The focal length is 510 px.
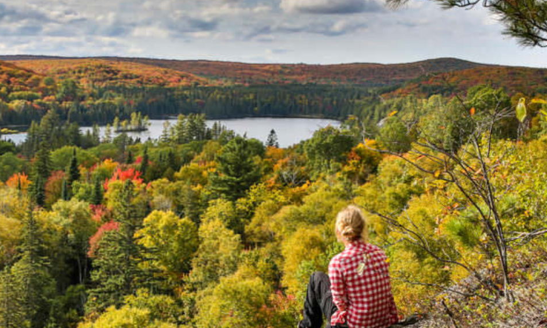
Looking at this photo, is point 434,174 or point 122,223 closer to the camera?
point 434,174

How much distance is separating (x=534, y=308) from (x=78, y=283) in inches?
1795

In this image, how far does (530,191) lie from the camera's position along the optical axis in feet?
37.6

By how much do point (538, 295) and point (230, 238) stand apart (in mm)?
28382

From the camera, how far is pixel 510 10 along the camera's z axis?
700cm

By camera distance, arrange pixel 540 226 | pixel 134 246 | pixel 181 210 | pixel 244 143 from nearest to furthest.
pixel 540 226
pixel 134 246
pixel 244 143
pixel 181 210

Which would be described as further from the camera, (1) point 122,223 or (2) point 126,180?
(2) point 126,180

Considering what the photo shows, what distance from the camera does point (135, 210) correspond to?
3544 centimetres

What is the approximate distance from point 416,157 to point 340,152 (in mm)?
45331

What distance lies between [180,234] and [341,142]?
1942 centimetres

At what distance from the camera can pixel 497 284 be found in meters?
5.74

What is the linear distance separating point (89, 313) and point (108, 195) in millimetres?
22351

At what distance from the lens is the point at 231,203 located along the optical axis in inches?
1570

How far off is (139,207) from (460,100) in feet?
112

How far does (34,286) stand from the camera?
3395 centimetres

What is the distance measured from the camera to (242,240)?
1561 inches

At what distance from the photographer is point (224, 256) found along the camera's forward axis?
102 ft

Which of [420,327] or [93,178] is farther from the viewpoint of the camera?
[93,178]

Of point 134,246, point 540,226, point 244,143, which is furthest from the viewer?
point 244,143

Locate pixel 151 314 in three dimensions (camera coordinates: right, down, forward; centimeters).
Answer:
(-700, 864, 2836)

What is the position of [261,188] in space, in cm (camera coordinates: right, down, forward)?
(-106, 194, 4050)

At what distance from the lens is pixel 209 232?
35590 millimetres

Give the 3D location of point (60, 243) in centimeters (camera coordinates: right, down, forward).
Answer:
(-1879, 703, 4284)
